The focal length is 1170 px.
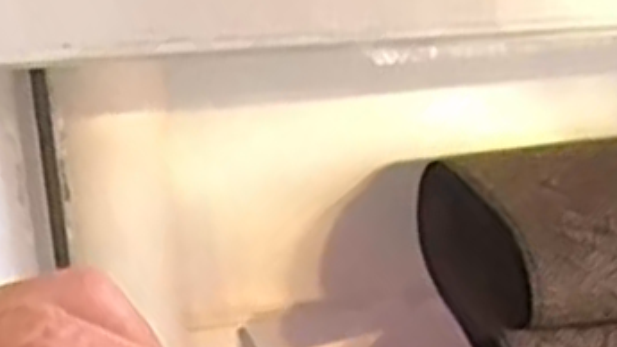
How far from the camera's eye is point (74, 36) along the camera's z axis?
0.406 metres

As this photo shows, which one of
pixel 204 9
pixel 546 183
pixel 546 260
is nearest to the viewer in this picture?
pixel 204 9

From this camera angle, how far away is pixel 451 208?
84.4 centimetres

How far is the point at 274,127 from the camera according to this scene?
0.877 m

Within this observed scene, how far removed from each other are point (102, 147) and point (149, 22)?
15.01 inches

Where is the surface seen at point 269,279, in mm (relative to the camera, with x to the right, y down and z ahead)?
(-30, 84, 922)

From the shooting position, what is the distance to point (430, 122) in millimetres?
886

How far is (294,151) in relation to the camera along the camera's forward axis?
88.7 centimetres

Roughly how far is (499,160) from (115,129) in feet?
0.907

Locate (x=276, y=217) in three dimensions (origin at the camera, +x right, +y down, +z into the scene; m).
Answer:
(-0.024, 0.034, 0.907)

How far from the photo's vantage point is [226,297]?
35.97 inches

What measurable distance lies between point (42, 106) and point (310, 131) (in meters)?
0.196

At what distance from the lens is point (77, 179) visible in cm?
79.8

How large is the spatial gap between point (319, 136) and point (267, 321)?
15.4 cm

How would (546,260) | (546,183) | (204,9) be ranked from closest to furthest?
(204,9) → (546,260) → (546,183)

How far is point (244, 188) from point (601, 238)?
0.952 ft

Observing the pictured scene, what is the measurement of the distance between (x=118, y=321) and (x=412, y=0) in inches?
8.69

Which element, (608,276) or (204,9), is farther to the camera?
(608,276)

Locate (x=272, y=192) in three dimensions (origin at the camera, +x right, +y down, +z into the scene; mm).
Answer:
(-27, 15, 900)

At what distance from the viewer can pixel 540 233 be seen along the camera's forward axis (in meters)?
0.724

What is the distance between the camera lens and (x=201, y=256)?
0.898 metres

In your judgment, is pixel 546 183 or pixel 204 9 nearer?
pixel 204 9
